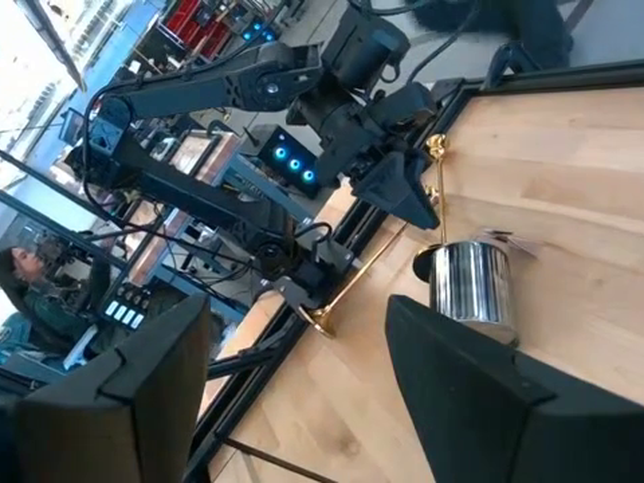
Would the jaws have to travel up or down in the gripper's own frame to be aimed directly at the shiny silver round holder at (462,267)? Down.
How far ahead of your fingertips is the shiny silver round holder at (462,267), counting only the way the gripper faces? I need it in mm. 280mm.
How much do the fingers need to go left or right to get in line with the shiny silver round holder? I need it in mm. 178mm to the right.
